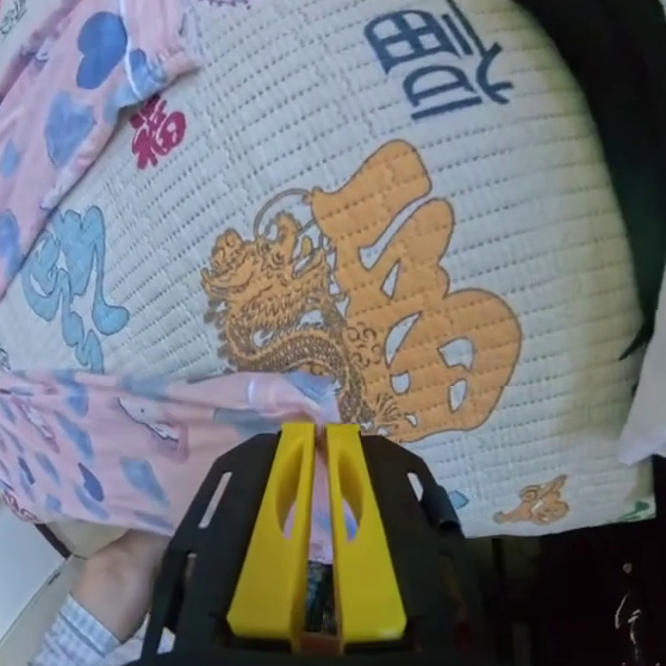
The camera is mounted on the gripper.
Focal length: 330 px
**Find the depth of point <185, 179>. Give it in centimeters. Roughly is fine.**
18 cm

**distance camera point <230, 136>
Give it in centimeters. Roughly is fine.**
16 cm

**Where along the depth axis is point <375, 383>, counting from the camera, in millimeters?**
181 mm

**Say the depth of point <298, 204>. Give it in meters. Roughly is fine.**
0.16 m

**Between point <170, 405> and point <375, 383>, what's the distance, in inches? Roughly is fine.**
6 in

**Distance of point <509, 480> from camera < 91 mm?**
No

